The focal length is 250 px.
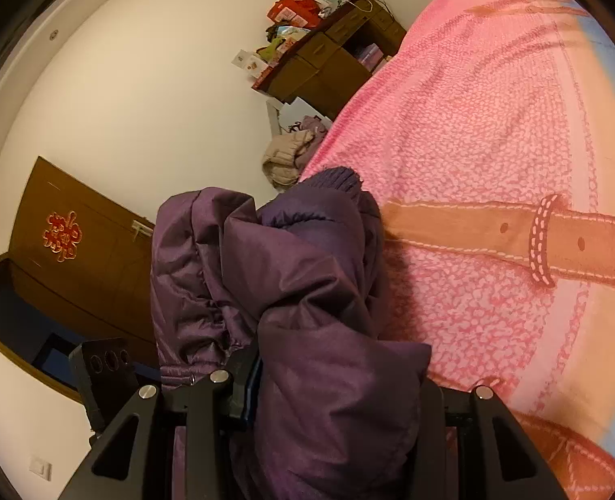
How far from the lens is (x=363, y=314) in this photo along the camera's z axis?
87mm

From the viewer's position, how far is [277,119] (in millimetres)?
1503

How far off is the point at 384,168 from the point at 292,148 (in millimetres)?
1259

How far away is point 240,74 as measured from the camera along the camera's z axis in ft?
4.373

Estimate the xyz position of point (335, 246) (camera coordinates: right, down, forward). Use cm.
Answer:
(1.1, -0.1, 9.8)

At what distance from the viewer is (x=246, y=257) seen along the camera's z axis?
0.105m

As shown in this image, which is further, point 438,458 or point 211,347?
point 211,347

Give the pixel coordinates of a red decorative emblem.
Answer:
(63, 236)

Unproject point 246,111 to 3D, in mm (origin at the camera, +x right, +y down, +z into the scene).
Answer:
(-400, -914, 1422)

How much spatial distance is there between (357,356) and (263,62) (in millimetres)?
1644

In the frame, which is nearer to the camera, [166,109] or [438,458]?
[438,458]

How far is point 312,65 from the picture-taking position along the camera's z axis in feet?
3.346

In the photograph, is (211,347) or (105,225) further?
(105,225)

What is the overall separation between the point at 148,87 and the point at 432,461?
1863 mm

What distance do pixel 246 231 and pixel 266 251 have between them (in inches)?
0.68

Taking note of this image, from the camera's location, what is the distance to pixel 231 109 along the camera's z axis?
4.518 ft

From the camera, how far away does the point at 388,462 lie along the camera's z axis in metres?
0.044

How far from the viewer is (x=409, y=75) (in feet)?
0.793
